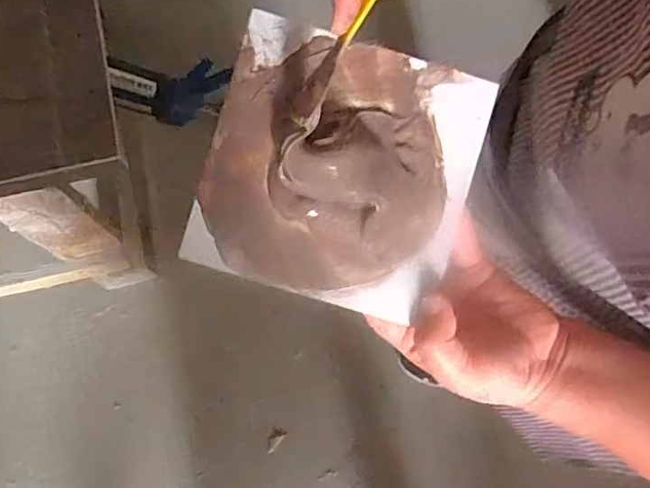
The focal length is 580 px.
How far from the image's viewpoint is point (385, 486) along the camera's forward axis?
3.858 feet

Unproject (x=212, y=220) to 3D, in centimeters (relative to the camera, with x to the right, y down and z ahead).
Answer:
(-6.5, -1.3, 33.4)

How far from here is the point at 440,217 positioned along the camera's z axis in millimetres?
342

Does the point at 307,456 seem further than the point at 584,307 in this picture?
Yes

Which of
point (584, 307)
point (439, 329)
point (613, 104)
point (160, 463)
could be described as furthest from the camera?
point (160, 463)

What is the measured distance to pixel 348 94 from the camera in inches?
13.32

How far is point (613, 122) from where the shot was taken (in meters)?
0.264

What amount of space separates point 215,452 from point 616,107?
1117 millimetres

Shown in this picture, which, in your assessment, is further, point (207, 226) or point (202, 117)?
point (202, 117)

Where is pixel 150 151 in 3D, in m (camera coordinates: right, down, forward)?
(-0.363, -0.192, 1.202)

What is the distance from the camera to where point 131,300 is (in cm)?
128.0

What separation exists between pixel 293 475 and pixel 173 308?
1.460ft

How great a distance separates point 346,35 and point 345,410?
42.28 inches

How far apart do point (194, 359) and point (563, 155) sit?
1104 millimetres

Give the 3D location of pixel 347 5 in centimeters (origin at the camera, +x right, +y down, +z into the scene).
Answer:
(1.1, -11.9, 29.0)

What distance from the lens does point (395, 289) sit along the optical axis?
1.111 feet

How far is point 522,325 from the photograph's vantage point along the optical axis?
1.186 feet

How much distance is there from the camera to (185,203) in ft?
4.311

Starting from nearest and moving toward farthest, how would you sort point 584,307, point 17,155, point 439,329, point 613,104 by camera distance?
point 613,104 < point 439,329 < point 584,307 < point 17,155

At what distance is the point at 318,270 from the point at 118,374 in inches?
40.21

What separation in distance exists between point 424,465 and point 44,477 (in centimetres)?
76.0

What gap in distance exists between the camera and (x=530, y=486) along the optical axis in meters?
1.164

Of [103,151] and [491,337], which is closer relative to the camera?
[491,337]
